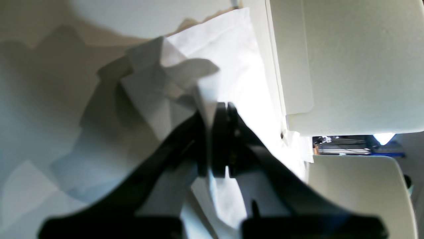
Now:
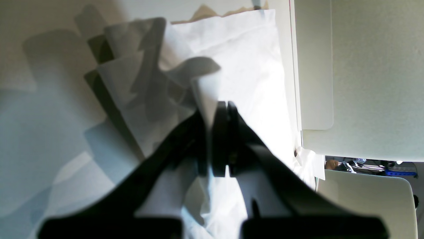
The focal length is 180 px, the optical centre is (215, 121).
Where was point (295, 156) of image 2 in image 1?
[282, 138]
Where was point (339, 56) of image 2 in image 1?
[312, 45]
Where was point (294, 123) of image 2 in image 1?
[278, 108]
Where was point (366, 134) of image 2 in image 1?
[343, 113]
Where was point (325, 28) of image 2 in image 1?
[298, 20]
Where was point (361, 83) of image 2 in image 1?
[334, 67]
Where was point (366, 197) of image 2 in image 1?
[353, 176]
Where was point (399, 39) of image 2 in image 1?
[361, 25]
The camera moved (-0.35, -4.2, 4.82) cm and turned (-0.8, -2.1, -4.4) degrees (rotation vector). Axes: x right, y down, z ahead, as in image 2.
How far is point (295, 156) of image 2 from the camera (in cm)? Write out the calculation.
In image 1: (282, 138)
Lens distortion: small
Corrected for the turn = (282, 138) rotated by (0.8, 2.1, 4.4) degrees = (288, 141)
Disparity in y = 141 - 156 = -15 px
Pixels from centre = 141 - 121 = 20 px
Depth = (focal length * move down - pixels from centre * move ahead) / disparity = (180 * (-4.2) - 20 * 4.82) / (-15) = (-756 - 96.4) / (-15) = -852.4 / (-15) = 56.8 cm
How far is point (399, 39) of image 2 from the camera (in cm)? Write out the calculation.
In image 1: (361, 25)
Lens distortion: too large to triangulate
Depth by eye ≈ 44.3 cm
